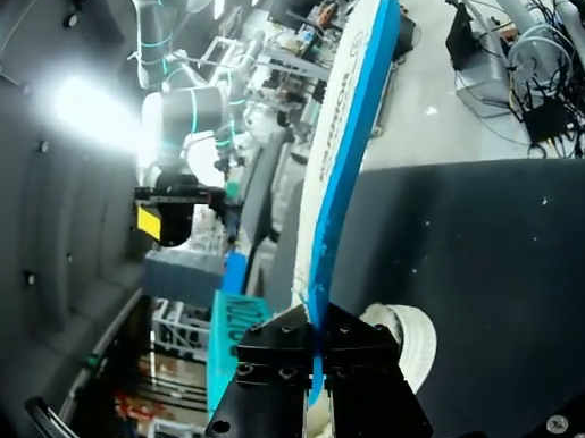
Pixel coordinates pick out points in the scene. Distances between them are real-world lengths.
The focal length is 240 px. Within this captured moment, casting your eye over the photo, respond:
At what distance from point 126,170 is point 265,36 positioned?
12.963 feet

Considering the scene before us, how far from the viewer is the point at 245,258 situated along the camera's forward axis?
1.488 meters

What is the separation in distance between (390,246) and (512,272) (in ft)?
0.515

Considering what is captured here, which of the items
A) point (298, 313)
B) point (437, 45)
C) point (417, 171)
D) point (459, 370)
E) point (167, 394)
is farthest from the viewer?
point (167, 394)

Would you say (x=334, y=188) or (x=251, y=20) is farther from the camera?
(x=251, y=20)

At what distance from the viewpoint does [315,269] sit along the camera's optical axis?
8.5 centimetres

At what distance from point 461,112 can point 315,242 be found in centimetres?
133.1

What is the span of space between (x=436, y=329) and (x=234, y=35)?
584.2cm

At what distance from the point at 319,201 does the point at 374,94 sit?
40mm

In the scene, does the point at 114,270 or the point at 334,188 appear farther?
the point at 114,270

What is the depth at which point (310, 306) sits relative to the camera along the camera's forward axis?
9.2 centimetres

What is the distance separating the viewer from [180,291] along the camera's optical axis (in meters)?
1.739

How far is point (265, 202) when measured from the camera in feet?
4.337

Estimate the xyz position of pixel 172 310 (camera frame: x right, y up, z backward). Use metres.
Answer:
(-2.316, -1.705, -3.914)

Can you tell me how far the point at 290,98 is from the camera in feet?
11.498

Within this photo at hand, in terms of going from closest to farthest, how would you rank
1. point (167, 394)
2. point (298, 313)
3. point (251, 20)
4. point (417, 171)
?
point (298, 313)
point (417, 171)
point (167, 394)
point (251, 20)

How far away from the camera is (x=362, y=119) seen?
0.065 meters

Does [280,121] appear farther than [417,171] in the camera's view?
Yes

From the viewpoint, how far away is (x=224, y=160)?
149.0 cm

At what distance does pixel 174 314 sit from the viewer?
3.761m

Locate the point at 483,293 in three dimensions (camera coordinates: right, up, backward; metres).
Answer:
(0.148, -0.059, -0.138)

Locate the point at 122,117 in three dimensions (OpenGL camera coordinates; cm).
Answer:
(-304.3, 175.4, -315.3)

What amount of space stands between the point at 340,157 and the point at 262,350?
6.9 cm
